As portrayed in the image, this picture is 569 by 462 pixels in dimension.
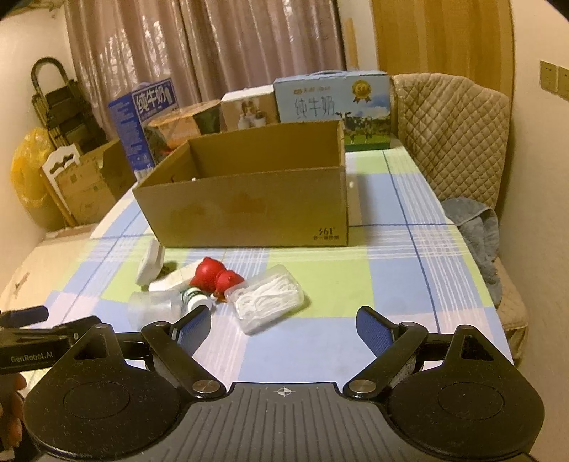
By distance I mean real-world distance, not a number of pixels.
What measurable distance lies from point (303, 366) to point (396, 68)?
0.76 m

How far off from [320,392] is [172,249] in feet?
1.48

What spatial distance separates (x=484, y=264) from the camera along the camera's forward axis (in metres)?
0.59

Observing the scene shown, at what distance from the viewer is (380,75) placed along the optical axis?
19.20 inches

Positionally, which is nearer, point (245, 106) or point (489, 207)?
point (245, 106)

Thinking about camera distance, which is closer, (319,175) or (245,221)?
(319,175)

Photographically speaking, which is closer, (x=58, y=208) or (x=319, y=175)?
(x=319, y=175)

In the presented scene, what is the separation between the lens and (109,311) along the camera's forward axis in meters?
0.35

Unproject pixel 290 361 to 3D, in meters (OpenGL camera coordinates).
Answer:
(0.007, -0.123, -0.266)

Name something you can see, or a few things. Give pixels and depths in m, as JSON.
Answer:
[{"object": "quilted chair", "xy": [452, 135], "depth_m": 0.619}, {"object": "grey towel", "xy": [477, 235], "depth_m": 0.635}]

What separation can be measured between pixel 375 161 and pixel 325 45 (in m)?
1.10

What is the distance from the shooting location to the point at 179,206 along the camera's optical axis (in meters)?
0.38

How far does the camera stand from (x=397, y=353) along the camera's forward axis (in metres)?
0.07

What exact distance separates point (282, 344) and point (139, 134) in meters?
0.64

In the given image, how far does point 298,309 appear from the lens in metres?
0.32

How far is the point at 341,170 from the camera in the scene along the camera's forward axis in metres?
0.30

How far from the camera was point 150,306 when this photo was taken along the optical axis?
318 mm

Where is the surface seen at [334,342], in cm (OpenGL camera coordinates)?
(5.5, -10.4, -27.5)
